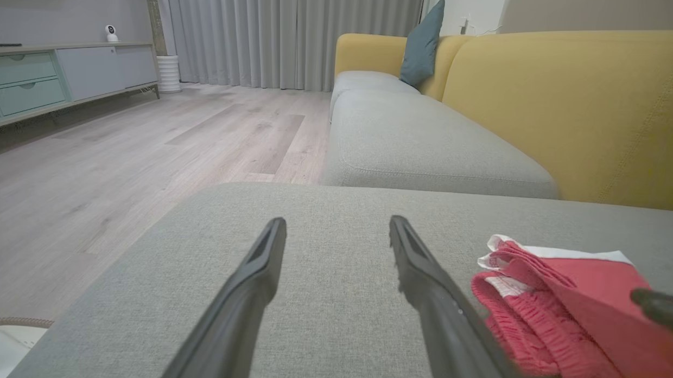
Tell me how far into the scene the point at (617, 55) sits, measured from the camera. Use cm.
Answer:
Depth: 56.7 centimeters.
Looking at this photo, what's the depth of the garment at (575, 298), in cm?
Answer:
It's roughly 15.3 centimeters from the lens.
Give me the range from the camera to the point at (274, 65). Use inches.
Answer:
I'd say 137.6 inches.
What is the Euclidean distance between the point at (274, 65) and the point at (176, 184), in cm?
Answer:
Roughly 282.9 centimeters in a straight line.
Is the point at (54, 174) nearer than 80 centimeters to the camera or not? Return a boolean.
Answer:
false
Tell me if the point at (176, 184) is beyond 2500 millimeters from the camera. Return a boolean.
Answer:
false
